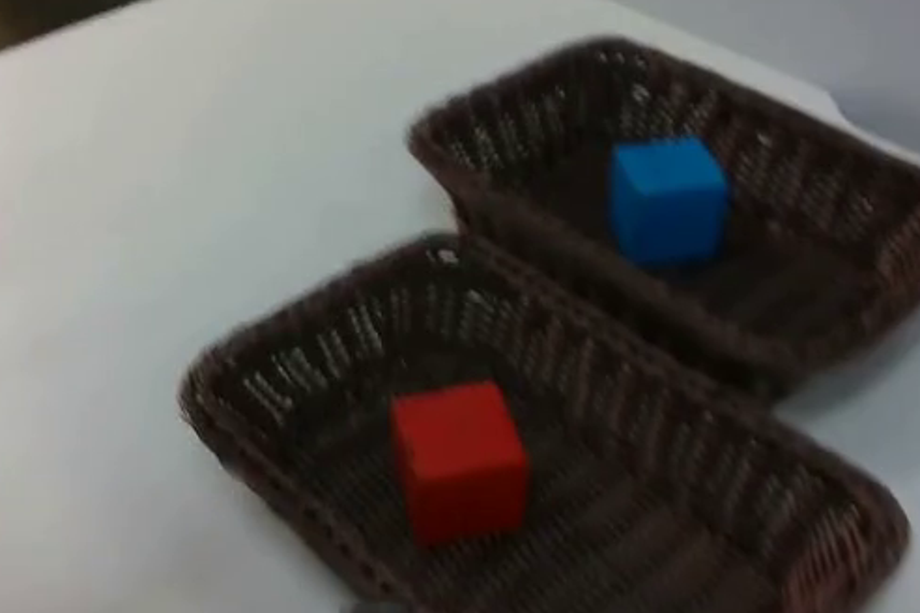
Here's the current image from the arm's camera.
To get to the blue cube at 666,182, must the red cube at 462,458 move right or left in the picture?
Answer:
right
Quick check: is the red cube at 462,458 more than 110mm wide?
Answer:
no
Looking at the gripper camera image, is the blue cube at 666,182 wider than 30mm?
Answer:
yes
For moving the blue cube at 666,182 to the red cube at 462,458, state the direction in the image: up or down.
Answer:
down
